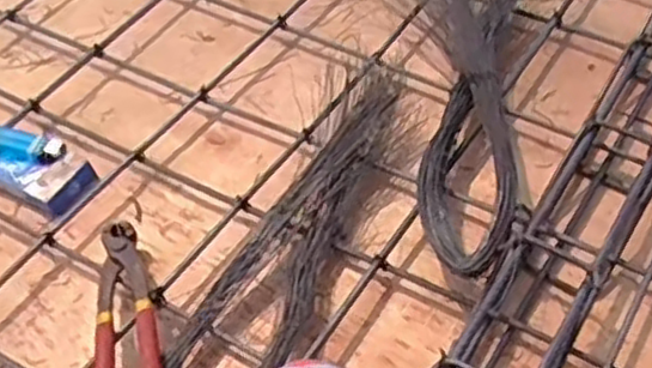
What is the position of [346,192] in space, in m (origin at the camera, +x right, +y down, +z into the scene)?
(0.020, 0.008, 0.773)

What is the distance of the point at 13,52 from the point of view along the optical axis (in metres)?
1.000

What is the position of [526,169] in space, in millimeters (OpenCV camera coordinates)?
(194, -14, 775)

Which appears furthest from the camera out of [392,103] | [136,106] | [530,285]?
[136,106]

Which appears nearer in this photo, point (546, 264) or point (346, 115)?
point (546, 264)

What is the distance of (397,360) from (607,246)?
20.5cm

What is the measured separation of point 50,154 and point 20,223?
0.237 feet

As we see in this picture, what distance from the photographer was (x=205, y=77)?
3.064 feet

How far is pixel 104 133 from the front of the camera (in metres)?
0.888

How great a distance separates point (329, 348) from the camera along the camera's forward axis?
702mm

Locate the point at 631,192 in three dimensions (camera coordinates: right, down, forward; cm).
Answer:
(28.0, 0.8, 72.8)

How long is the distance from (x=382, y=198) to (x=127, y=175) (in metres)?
0.256

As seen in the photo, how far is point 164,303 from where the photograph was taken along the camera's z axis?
0.723 m

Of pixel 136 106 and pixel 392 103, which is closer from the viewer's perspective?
pixel 392 103

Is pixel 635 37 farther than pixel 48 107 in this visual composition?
No

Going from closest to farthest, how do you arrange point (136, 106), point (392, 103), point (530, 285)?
1. point (530, 285)
2. point (392, 103)
3. point (136, 106)

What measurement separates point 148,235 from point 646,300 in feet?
1.499

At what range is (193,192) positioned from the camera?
0.816 meters

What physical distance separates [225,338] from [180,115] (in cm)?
28.6

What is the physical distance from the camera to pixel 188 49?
96.6cm

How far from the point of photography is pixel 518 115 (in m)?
0.799

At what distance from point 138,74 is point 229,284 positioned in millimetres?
319

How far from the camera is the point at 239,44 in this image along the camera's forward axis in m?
0.955
